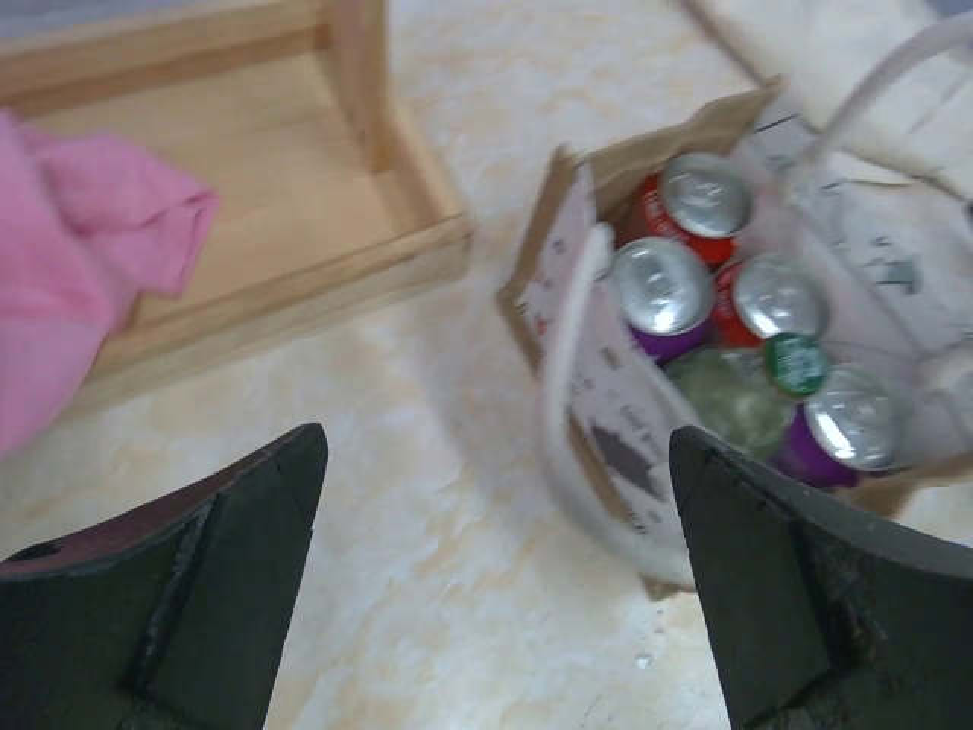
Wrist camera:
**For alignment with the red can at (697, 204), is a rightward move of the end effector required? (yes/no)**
yes

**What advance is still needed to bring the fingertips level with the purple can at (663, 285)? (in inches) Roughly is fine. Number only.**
6

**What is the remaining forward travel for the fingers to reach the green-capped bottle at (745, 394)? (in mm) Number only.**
79

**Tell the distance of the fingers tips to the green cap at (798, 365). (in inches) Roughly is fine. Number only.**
6

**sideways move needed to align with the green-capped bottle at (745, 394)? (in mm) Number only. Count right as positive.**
110

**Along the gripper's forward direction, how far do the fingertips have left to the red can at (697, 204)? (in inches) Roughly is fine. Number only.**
7

